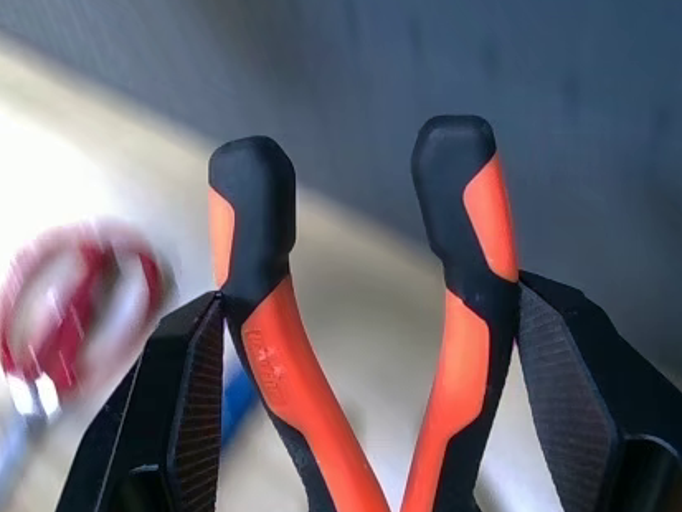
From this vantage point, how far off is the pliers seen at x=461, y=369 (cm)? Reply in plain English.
The camera is 12.1 centimeters from the pliers seen at x=461, y=369.
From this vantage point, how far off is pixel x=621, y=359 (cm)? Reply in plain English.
The camera is 9.3 centimeters from pixel x=621, y=359.
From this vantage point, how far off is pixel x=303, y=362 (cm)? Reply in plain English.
The camera is 12.1 centimeters from pixel x=303, y=362.
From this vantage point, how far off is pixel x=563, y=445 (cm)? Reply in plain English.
The camera is 9.9 centimeters from pixel x=563, y=445.
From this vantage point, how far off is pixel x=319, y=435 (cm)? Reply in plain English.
The camera is 11.8 centimeters from pixel x=319, y=435.
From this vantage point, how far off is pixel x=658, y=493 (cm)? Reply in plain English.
The camera is 8.3 centimeters from pixel x=658, y=493.
